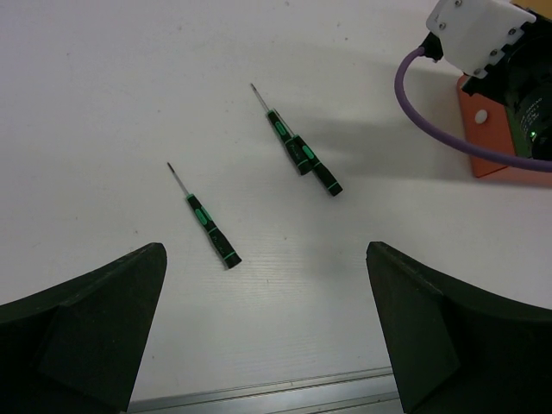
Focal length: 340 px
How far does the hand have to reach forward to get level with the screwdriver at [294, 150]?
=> 0.256 m.
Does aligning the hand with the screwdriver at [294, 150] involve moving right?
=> Yes.
